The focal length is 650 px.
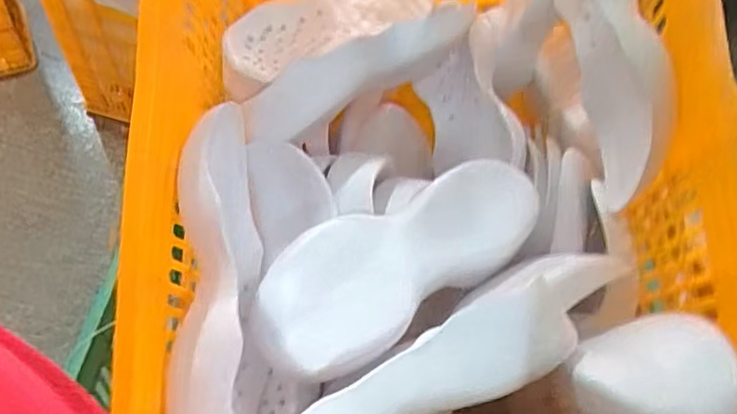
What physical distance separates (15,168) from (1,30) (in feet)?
1.481

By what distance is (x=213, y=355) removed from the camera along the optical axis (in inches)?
20.72

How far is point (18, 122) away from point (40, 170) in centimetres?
24.5

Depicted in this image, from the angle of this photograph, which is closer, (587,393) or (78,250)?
(587,393)

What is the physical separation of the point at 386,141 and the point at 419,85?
94mm

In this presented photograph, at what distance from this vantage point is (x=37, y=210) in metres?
1.535

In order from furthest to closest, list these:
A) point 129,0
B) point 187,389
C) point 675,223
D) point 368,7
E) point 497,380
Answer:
point 129,0 → point 368,7 → point 675,223 → point 187,389 → point 497,380

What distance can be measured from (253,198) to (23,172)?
4.012 feet

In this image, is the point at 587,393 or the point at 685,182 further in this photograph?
the point at 685,182

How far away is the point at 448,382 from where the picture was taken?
1.433 ft

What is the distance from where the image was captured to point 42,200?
5.117ft

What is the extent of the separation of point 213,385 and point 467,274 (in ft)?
0.820

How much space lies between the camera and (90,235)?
1452 mm

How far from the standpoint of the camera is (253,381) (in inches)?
23.33

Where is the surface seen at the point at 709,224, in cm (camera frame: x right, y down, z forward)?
(29.2, 1.5, 55.5)

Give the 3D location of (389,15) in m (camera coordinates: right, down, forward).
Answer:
(0.028, -0.260, 0.882)

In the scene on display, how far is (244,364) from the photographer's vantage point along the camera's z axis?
586 millimetres

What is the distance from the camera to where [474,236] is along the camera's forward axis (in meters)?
0.612

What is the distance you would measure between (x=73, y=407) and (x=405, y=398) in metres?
0.232

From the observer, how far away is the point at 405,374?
1.433ft

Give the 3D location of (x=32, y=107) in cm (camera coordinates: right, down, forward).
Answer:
(-93.3, -27.7, 179.9)

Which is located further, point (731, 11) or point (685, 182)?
point (731, 11)

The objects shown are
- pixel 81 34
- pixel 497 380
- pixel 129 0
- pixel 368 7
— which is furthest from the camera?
pixel 81 34
